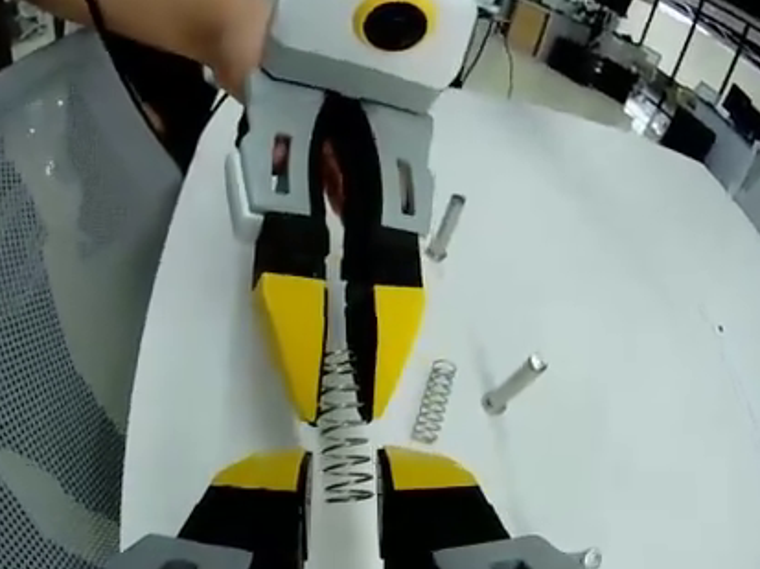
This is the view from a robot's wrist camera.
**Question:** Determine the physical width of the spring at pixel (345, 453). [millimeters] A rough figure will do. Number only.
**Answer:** 15

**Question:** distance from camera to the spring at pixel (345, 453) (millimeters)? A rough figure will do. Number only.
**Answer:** 120

